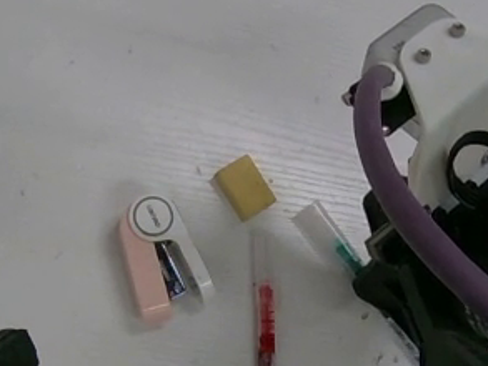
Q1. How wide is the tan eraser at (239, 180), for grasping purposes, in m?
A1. 0.025

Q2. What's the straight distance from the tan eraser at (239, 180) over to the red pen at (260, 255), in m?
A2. 0.045

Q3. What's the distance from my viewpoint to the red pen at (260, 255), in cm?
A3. 37.8

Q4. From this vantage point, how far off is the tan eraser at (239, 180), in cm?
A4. 36.9

